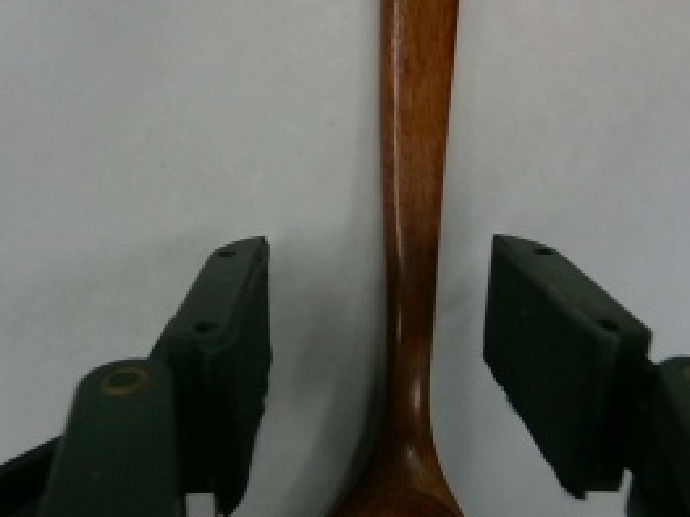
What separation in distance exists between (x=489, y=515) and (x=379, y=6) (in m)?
0.110

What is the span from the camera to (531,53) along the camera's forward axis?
4.73 inches

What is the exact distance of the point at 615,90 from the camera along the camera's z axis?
0.123 metres

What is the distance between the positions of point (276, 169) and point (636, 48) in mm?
83

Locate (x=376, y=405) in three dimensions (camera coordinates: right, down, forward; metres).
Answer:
(0.006, 0.030, 0.119)

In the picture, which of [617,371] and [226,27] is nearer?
[617,371]

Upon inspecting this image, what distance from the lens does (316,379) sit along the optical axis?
0.384 ft

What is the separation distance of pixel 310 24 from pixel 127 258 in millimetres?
59

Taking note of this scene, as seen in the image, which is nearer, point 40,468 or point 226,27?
point 40,468

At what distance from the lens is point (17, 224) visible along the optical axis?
0.108 metres

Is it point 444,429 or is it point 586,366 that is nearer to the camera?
point 586,366

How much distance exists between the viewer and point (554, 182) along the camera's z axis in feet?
0.402

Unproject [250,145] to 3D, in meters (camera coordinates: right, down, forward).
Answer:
(-0.019, -0.023, 0.113)

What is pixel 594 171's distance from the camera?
0.124 m

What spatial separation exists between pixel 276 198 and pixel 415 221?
2.8 cm

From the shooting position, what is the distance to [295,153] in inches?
4.50

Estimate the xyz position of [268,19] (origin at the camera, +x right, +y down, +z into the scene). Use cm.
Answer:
(-1.5, -4.8, 11.2)

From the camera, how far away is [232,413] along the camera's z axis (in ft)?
0.220

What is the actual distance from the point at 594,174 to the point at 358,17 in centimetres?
6.1

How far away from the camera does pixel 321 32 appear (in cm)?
11.4

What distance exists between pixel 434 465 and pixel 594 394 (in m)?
0.039
